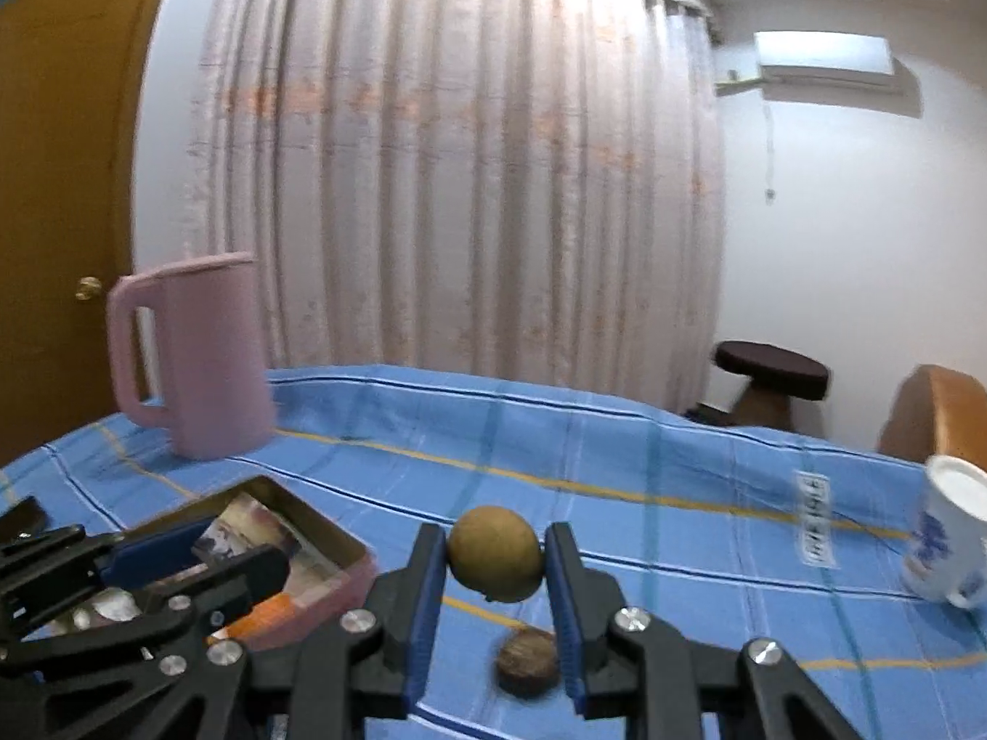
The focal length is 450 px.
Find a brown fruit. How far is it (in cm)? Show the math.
Position in the image: (494, 549)
Edges: (496, 506), (496, 600)
Apparent span = 600 - 506 = 94 px
Real span ≈ 2.5 cm
Depth = focal length * real span / apparent span = 450 * 2.5 / 94 = 12.0 cm
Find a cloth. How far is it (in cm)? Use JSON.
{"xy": [598, 473], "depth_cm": 37.7}
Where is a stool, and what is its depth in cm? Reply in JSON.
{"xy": [780, 375], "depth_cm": 166.0}
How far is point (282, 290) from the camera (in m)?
0.977
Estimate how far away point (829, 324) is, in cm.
181.6
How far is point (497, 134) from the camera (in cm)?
116.8
